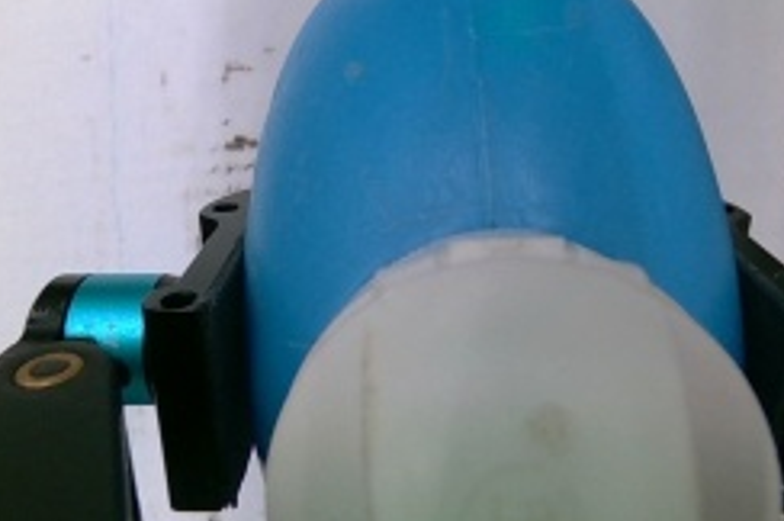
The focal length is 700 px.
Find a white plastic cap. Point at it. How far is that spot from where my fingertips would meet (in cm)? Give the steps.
Where the fingertips would meet: at (464, 271), depth ≈ 11.4 cm
White plastic cap: at (525, 461), depth ≈ 5.5 cm
Forward = object depth − fingertip depth = 5.5 − 11.4 = -5.9 cm
Right of the fingertips ≈ 0.0 cm
Down from the fingertips ≈ 1.1 cm
Distance = √(forward² + right² + down²) = √((-5.9)² + 0.0² + 1.1²) = 6.0 cm
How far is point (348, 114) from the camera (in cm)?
8.6
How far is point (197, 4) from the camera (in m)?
0.315
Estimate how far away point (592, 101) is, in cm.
8.5
